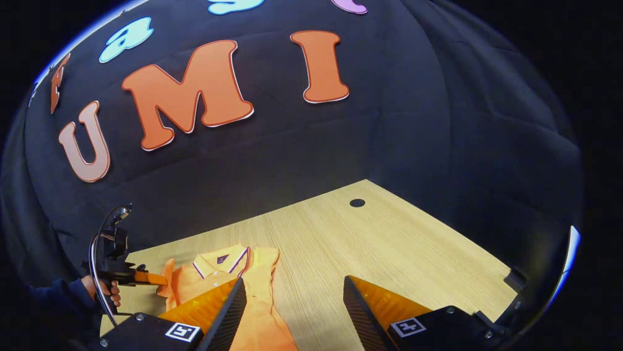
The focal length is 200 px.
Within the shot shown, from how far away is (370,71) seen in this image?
58.7 cm

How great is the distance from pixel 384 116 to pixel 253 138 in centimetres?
47.3

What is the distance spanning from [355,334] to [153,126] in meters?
0.720

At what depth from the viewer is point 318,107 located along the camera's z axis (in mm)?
587

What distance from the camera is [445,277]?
0.286 meters

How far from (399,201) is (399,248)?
230 millimetres

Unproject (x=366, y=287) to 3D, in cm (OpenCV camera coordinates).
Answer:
(4.0, 8.4, 11.1)

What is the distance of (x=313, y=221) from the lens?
1.892 feet

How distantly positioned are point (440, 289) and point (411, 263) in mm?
101

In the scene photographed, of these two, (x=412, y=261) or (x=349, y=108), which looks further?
(x=349, y=108)

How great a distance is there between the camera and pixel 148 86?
0.356 metres

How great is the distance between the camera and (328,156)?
0.676 metres

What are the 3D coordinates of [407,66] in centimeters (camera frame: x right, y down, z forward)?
(39.8, -50.5, 61.7)

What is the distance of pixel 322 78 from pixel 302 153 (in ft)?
0.932

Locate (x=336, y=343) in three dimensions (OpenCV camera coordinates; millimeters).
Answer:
(54, 301, 206)

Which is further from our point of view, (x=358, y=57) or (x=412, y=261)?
(x=358, y=57)

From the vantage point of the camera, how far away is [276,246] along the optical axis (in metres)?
0.487

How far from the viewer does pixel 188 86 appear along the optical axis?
0.411 m

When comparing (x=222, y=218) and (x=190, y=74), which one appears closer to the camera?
(x=190, y=74)

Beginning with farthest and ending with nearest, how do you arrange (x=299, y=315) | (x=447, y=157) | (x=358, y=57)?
(x=447, y=157) → (x=358, y=57) → (x=299, y=315)

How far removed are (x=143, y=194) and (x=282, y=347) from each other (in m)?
0.624

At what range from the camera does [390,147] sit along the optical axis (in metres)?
0.715

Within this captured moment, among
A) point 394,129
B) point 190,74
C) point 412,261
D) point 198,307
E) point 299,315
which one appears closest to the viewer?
point 198,307
